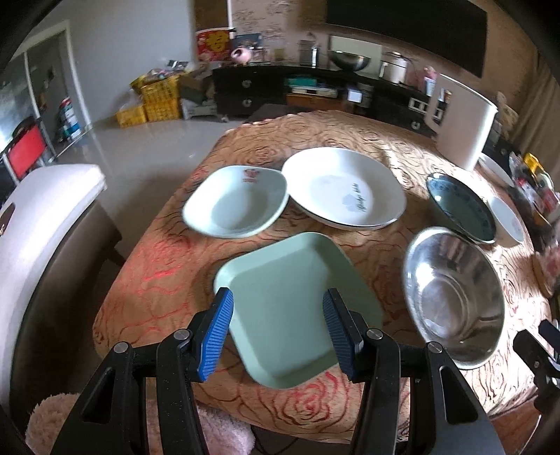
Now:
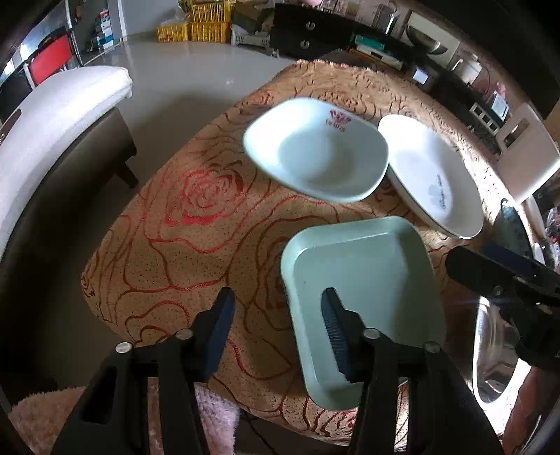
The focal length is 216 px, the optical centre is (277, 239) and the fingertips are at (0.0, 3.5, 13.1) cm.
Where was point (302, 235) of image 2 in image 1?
[229, 265]
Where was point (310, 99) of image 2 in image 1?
[228, 167]
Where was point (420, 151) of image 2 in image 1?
[333, 171]
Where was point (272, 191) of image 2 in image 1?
[210, 243]
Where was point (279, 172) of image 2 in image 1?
[212, 229]
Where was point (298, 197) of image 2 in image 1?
[228, 242]
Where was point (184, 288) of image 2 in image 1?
[161, 317]
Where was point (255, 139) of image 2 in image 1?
[192, 210]
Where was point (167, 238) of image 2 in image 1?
[146, 288]
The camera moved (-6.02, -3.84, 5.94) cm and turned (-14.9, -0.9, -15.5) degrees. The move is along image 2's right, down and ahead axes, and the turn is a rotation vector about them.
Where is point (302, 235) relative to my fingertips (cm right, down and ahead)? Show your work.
In image 1: (229, 265)
Lens distortion: small
Corrected for the turn = (229, 265) rotated by (14.9, 0.9, 15.5) degrees = (234, 196)
Parallax in x = 234 - 302 = -68 px
Pixels from centre = 234 - 277 = -43 px
Depth = (focal length * move right - pixels from centre * move ahead) / parallax = (216 * (-6.02) - (-43) * 5.94) / (-68) = (-1300.32 - (-255.42)) / (-68) = -1044.9 / (-68) = 15.4 cm
Right of the camera = (x - centre x) * depth / focal length = (302 - 277) * 15.4 / 216 = 1.8 cm
Down from the camera = (y - centre y) * depth / focal length = (235 - 239) * 15.4 / 216 = -0.3 cm
Offset = (right, down, depth) - fingertips = (1.8, -0.3, 15.4) - (0.0, 3.5, 13.1) = (1.8, -3.8, 2.3) cm
Is that point where the fingertips would close? no
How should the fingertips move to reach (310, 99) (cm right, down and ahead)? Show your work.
In image 1: (228, 167)
Lens distortion: too large to triangulate
Depth ~ 19.0 cm
Right of the camera ~ 3.5 cm
Down from the camera ~ -14.6 cm
Offset = (right, down, depth) - fingertips = (3.5, -14.6, 19.0) - (0.0, 3.5, 13.1) = (3.5, -18.1, 5.9) cm
Is that point where the fingertips would close? no
